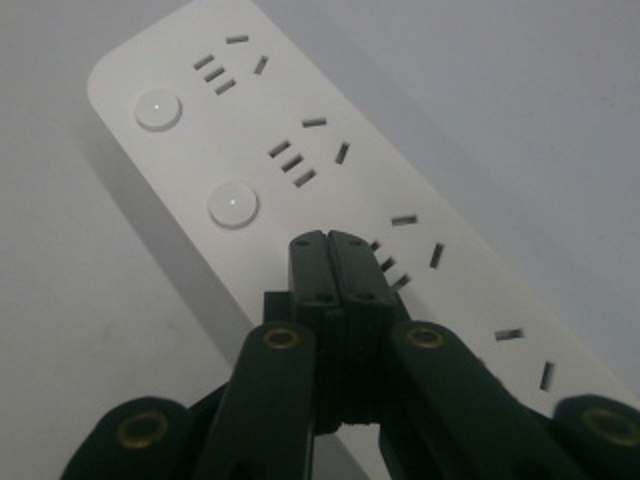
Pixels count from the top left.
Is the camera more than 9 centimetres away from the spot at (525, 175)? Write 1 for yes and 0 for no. 1
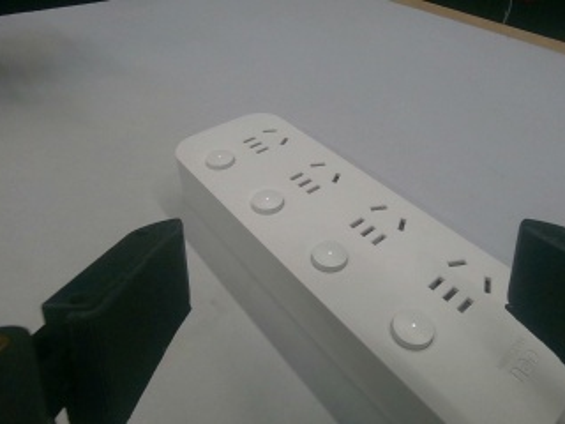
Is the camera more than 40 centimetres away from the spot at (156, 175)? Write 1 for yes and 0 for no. 0
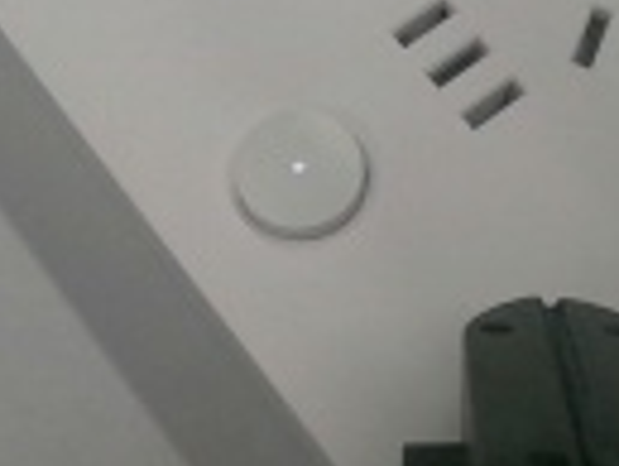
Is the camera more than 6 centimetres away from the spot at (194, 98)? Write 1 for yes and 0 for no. 1
